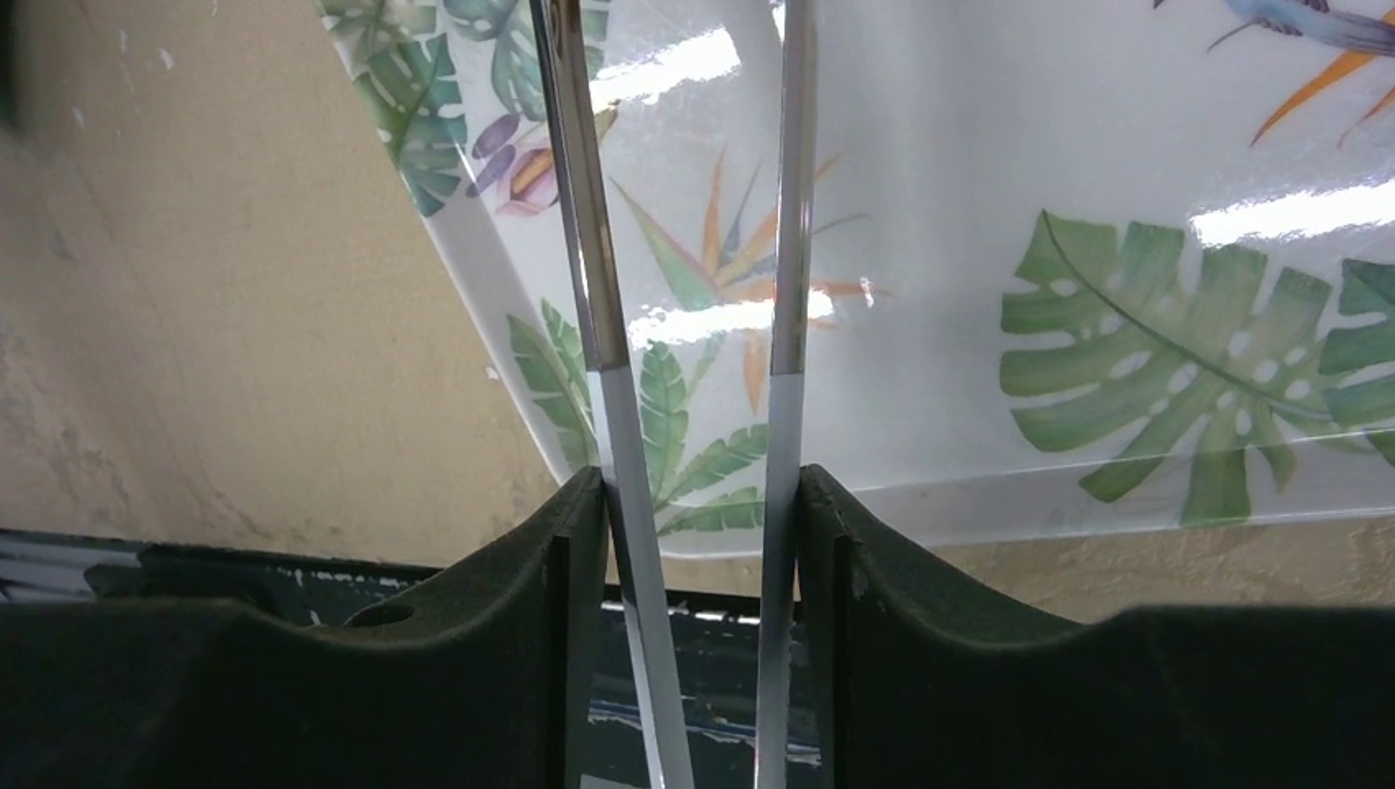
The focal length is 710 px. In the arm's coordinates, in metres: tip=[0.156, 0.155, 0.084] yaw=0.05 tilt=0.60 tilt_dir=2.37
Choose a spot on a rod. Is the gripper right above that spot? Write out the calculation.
Rod: at (612, 419)
Spot straight below the gripper: (703, 479)
Offset right in the image ≈ -0.010 m
Offset up in the image ≈ 0.021 m
Image right, in the arm's axes = (cos(yaw), sin(yaw)) = (cos(0.05), sin(0.05)) = (0.999, 0.050)
Image up, in the arm's axes = (-sin(yaw), cos(yaw)) = (-0.050, 0.999)
Move = offset right × image right + offset up × image up = -0.010 × (0.999, 0.050) + 0.021 × (-0.050, 0.999) = (-0.011, 0.020) m
Target = tip + move = (0.156, 0.155) + (-0.011, 0.020) = (0.145, 0.175) m
Length of the move = √((-0.011)² + 0.020²) = 0.023 m
Lined up (within 0.02 m)? 0.023 ≥ 0.02, so no
